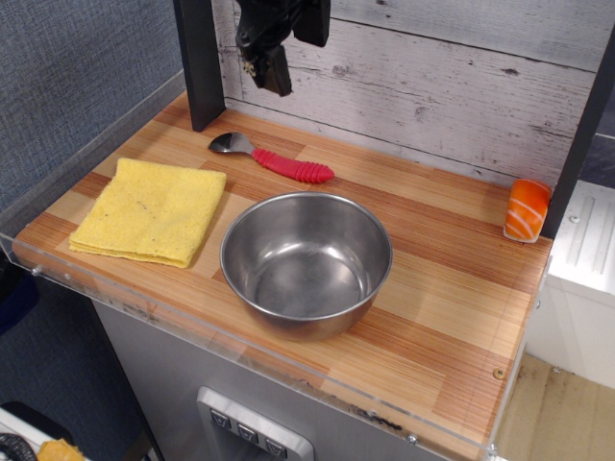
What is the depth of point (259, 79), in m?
0.42
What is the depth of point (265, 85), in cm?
43.0
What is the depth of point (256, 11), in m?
0.38
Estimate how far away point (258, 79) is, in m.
0.42
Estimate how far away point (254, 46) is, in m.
0.38
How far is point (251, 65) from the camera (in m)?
0.38
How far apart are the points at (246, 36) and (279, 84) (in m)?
0.05
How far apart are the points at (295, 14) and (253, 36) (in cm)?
5.2
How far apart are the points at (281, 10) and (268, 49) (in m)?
0.03
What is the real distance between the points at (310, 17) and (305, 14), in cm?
0.5
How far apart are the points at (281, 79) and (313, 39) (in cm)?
6.7
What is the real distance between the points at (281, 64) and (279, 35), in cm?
2.1
